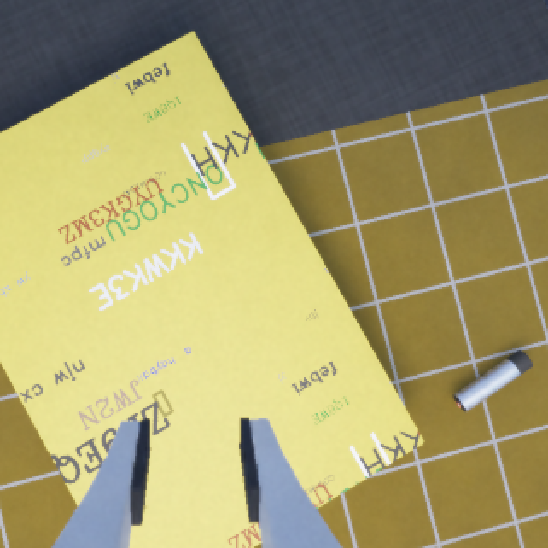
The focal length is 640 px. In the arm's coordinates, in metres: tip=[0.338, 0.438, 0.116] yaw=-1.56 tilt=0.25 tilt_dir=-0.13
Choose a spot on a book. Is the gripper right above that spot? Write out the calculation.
Book: at (163, 304)
Where the gripper would land: (180, 309)
Offset right in the picture ~ -0.009 m
Offset up in the picture ~ 0.002 m
Picture right, in the arm's axes = (cos(yaw), sin(yaw)) = (cos(-1.56), sin(-1.56)) = (0.011, -1.000)
Picture up, in the arm's axes = (-sin(yaw), cos(yaw)) = (1.000, 0.011)
Move = offset right * picture right + offset up * picture up = -0.009 * (0.011, -1.000) + 0.002 * (1.000, 0.011) = (0.002, 0.009) m
Target = tip + move = (0.338, 0.438) + (0.002, 0.009) = (0.340, 0.447) m
Distance to move = sqrt(0.002**2 + 0.009**2) = 0.009 m
Lined up (within 0.02 m)? 0.009 < 0.02, so yes
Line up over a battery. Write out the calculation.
Battery: at (492, 381)
Where the gripper would land: (180, 309)
Offset right in the picture ~ 0.164 m
Offset up in the picture ~ -0.044 m
Picture right, in the arm's axes = (cos(yaw), sin(yaw)) = (cos(-1.56), sin(-1.56)) = (0.011, -1.000)
Picture up, in the arm's axes = (-sin(yaw), cos(yaw)) = (1.000, 0.011)
Move = offset right * picture right + offset up * picture up = 0.164 * (0.011, -1.000) + (-0.044) * (1.000, 0.011) = (-0.042, -0.164) m
Target = tip + move = (0.338, 0.438) + (-0.042, -0.164) = (0.296, 0.274) m
Distance to move = sqrt((-0.042)**2 + (-0.164)**2) = 0.169 m
Lined up to begin with (within 0.02 m)? 0.169 >= 0.02, so no
